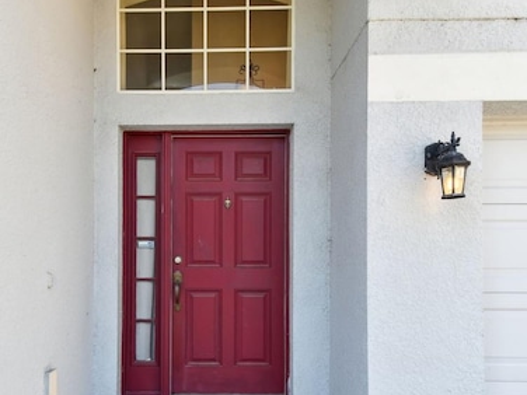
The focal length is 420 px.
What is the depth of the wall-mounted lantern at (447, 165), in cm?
217.3
